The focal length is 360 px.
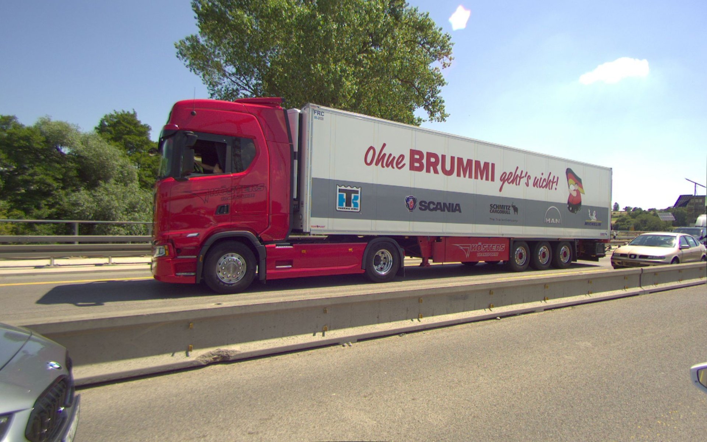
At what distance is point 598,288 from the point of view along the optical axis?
303 inches

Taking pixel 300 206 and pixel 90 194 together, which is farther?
pixel 90 194

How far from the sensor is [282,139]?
310 inches

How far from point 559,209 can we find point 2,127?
5012cm

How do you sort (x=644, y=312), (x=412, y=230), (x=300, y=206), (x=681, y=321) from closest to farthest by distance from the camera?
1. (x=681, y=321)
2. (x=644, y=312)
3. (x=300, y=206)
4. (x=412, y=230)

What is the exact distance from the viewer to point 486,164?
11258 mm

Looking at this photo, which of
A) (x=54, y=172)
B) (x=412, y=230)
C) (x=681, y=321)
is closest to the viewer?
(x=681, y=321)

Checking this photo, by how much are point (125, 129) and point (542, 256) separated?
5523 centimetres

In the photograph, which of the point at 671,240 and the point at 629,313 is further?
the point at 671,240

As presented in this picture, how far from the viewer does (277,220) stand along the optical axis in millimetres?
7888

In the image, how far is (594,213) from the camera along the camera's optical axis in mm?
14597

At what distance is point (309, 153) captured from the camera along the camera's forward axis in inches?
329

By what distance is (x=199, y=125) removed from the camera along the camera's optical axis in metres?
7.14

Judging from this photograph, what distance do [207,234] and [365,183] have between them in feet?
12.5

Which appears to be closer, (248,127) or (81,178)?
(248,127)

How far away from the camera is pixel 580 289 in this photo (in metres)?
7.40

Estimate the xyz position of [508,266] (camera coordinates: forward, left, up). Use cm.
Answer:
(1280, -539, -144)

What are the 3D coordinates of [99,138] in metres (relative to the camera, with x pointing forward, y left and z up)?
(43.31, 30.71, 9.81)

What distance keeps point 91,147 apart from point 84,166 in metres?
3.66

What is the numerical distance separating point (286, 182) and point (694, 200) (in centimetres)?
4516

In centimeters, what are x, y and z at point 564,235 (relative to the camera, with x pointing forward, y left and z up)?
(1348, -775, -42)

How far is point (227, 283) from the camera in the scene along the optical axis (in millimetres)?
7244

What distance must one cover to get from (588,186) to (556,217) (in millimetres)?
2480
